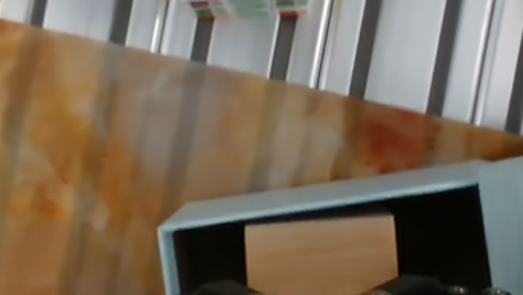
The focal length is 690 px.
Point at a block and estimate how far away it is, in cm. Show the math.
Position in the image: (317, 260)
Opposite edges: (247, 267), (395, 256)
Span in pixels = sqrt((395 - 247)**2 + (267 - 256)**2) = 148 px
Physical span ~ 5.9 cm
Distance = focal length * physical span / span in pixels = 690 * 5.9 / 148 = 27.5 cm
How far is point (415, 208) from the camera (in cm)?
27.9
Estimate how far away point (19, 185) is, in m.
0.330
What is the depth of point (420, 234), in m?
0.281
